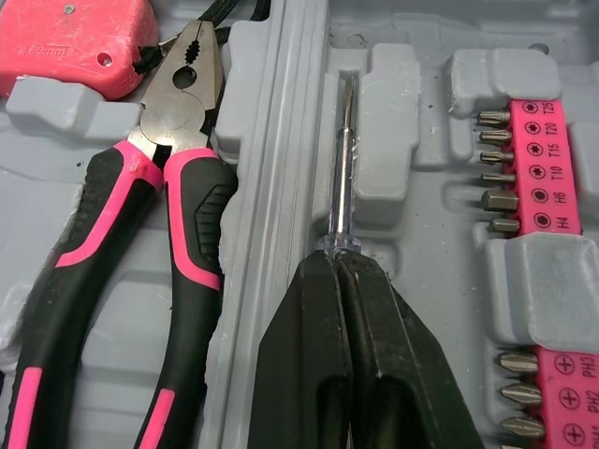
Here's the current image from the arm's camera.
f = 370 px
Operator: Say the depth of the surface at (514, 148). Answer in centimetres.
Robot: 11.3 centimetres
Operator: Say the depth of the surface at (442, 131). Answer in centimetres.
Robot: 12.0 centimetres
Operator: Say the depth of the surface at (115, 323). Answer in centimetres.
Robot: 10.4 centimetres
